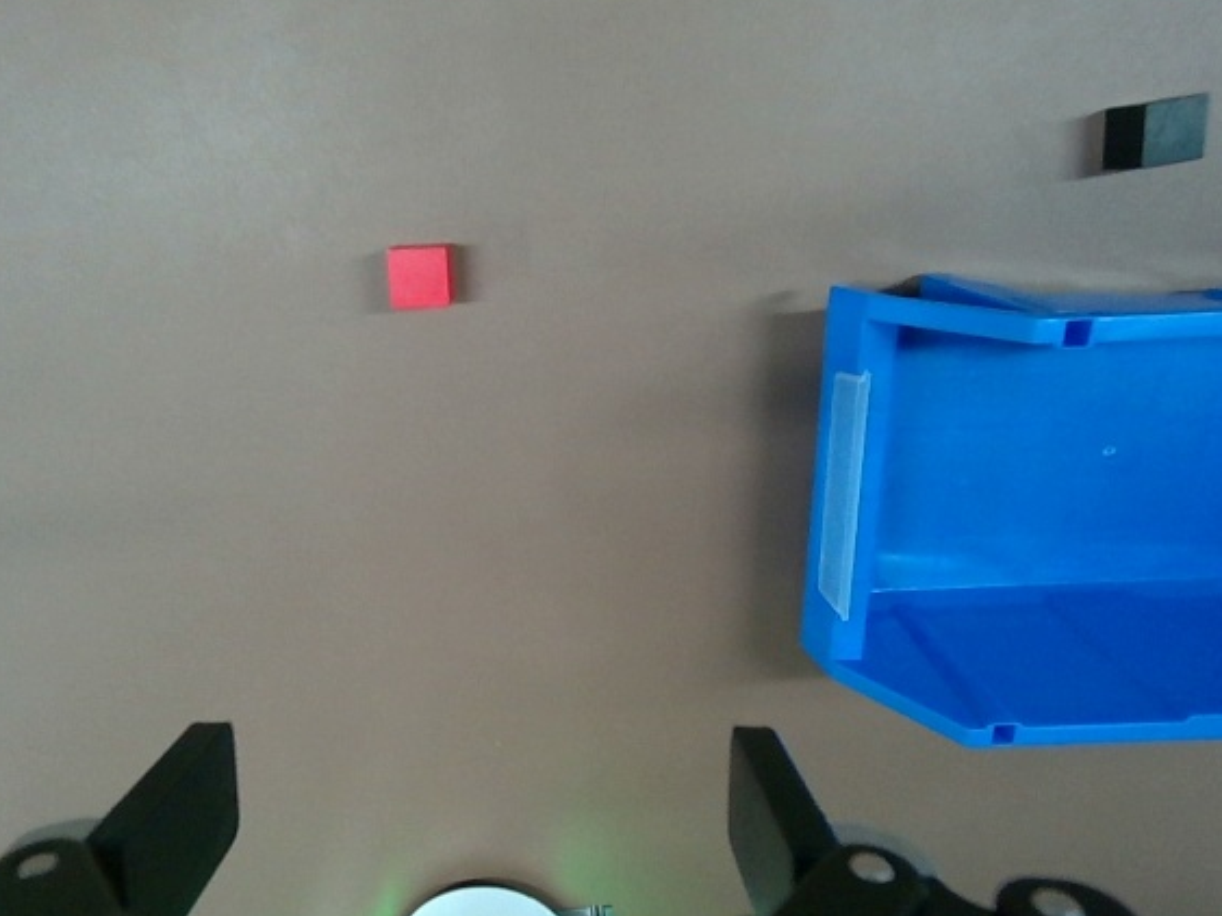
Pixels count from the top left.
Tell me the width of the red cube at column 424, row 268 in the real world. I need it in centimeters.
3.8
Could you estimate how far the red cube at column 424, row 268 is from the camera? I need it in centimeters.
49.7
